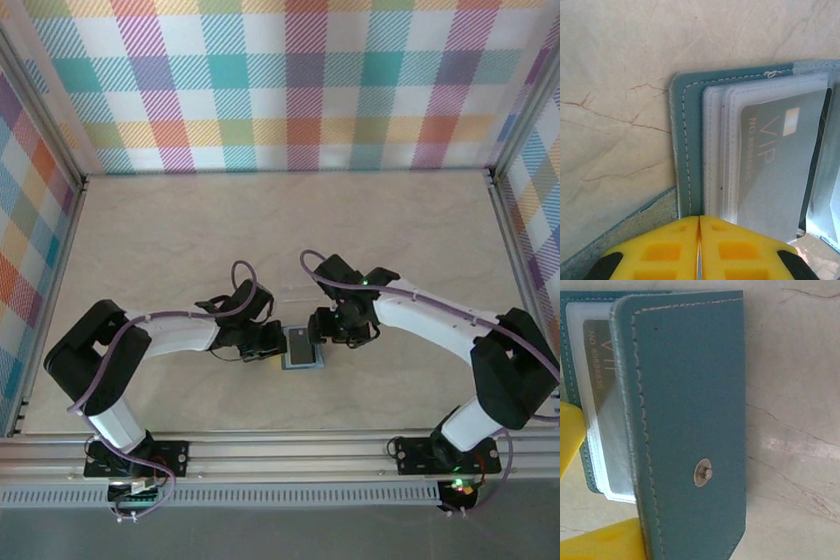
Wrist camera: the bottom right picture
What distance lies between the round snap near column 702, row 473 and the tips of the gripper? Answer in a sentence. The gap between the jaw tips and the round snap near column 702, row 473 is about 2.8 cm.
